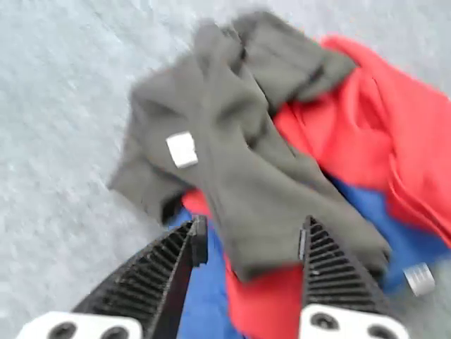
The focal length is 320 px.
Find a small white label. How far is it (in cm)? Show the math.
Position in the image: (180, 143)
Opposite edges: (170, 153), (195, 145)
Span in pixels = sqrt((195 - 170)^2 + (153 - 145)^2) = 26 px
Real span: about 1.6 cm
Distance = focal length * real span / span in pixels = 320 * 1.6 / 26 = 19.7 cm
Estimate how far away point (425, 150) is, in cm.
19.0
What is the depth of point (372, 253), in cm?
17.0
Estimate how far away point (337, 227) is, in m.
0.168
